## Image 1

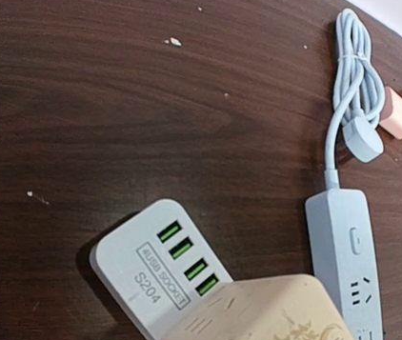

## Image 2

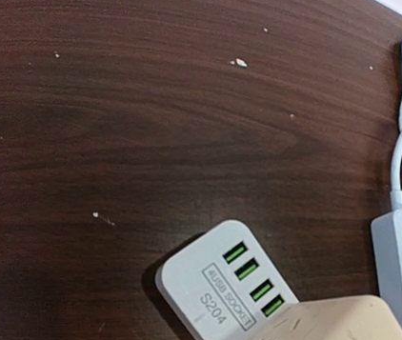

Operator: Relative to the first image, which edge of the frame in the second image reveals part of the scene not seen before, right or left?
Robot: Left.
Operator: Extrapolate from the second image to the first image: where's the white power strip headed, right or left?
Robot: Left.
